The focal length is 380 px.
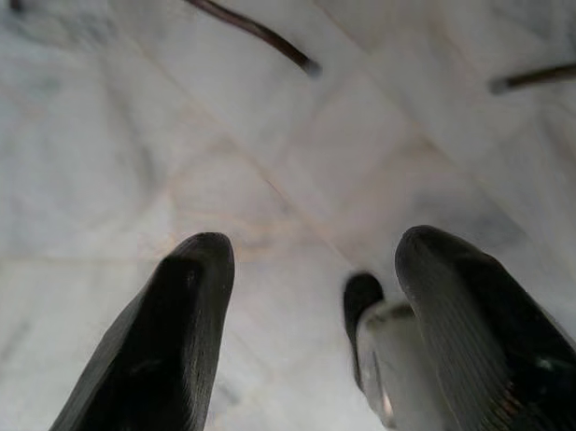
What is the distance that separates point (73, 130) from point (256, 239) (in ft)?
1.59

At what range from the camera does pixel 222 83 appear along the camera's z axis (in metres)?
0.77

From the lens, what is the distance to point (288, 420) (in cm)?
64.0

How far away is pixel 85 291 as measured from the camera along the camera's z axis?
2.418 ft

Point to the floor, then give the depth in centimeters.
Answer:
(269, 180), 69.6 centimeters

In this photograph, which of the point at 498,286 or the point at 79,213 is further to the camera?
the point at 79,213

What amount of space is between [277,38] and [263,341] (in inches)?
21.07

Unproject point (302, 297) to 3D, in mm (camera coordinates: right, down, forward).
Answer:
(26, 142, 662)

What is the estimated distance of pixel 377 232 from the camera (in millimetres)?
663

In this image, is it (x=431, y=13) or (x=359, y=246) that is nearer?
(x=359, y=246)

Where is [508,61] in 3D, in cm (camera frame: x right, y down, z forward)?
(46.6, -32.7, 80.0)

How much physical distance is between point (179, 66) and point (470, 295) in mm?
842

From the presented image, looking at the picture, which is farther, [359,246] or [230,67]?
[230,67]

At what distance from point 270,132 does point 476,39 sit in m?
0.49

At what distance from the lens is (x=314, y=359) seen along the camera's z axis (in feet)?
2.12

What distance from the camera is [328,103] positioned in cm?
71.8

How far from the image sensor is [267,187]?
0.69 m

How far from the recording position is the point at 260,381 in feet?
2.14
